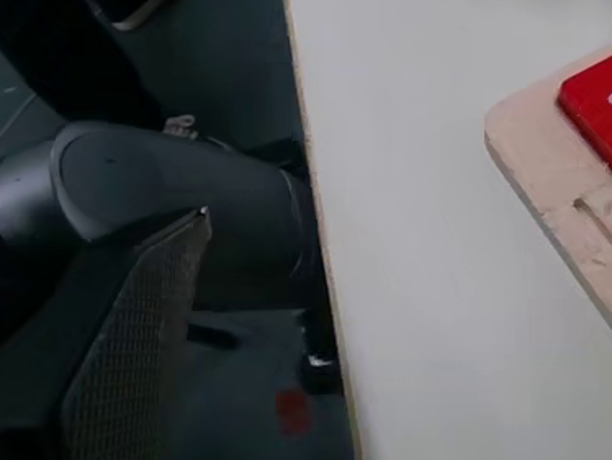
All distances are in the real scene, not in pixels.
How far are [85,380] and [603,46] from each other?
0.136m

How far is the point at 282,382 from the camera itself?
3.043ft

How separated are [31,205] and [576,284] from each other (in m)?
0.255

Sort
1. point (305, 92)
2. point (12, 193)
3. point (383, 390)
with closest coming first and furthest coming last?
point (383, 390), point (305, 92), point (12, 193)

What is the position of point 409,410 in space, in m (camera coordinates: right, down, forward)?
(0.020, 0.034, 0.125)

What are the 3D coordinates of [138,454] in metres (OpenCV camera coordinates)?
(-0.018, 0.024, 0.075)

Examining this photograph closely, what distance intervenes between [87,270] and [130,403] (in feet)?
0.053

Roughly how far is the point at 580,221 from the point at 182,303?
3.06 inches

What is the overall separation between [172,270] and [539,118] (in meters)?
0.089

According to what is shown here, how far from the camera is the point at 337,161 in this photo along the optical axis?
0.160 meters

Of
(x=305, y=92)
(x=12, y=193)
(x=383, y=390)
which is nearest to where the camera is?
(x=383, y=390)

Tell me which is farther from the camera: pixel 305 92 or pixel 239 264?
pixel 239 264

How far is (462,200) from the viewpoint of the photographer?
0.143 metres

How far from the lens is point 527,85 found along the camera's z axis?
6.06 inches

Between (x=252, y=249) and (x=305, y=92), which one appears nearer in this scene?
(x=305, y=92)

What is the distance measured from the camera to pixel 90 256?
0.082m

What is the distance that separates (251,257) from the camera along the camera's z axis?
1.209 feet

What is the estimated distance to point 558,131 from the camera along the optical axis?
0.439ft

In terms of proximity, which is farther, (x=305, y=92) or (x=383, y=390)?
(x=305, y=92)

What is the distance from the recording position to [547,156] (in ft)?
0.434

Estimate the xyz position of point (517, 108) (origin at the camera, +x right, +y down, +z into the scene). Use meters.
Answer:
(0.048, -0.027, 0.140)

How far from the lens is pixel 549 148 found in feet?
0.436
